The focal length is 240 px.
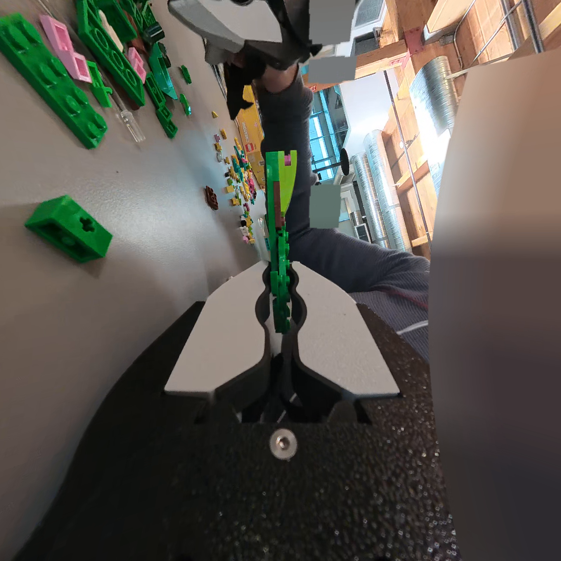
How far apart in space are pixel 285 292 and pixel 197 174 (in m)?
0.153

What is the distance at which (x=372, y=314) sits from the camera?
0.089 metres

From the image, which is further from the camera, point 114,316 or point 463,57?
point 463,57

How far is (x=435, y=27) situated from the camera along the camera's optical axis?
289.9 centimetres

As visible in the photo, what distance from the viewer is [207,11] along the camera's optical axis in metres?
0.174

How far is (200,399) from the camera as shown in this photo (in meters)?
0.062

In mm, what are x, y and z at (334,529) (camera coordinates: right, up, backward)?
(9, -41, -39)

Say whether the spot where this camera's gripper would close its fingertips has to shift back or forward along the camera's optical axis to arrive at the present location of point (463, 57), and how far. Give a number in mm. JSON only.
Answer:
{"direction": "forward", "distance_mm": 2869}

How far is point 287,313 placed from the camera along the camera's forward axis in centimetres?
11.8

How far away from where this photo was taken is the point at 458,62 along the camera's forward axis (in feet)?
10.113

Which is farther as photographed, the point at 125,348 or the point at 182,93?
the point at 182,93

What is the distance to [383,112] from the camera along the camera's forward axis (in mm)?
4540

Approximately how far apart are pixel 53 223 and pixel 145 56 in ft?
0.531

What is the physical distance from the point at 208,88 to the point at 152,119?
283mm

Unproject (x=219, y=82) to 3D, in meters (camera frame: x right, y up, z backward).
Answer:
(-0.124, 0.404, -0.481)

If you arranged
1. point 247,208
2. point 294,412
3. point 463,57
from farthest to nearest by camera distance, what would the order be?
1. point 463,57
2. point 247,208
3. point 294,412

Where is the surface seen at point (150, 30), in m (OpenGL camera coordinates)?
(-0.083, 0.160, -0.150)

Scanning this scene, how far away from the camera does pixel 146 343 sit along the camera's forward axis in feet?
0.301

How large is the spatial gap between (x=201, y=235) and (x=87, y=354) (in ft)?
0.402

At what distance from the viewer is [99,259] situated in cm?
7.9

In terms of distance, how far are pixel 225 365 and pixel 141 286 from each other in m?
0.054

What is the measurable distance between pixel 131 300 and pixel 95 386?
1.26 inches

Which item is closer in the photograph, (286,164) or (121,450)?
(121,450)

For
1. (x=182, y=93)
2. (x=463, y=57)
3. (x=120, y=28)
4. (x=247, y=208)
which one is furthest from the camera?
(x=463, y=57)

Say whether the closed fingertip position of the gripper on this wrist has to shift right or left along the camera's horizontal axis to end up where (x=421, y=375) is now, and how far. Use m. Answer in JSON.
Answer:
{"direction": "right", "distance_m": 0.040}

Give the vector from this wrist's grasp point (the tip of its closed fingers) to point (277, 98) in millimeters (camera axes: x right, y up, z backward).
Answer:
(-4, 218, -149)

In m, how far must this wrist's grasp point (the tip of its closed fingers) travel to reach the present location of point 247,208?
0.296
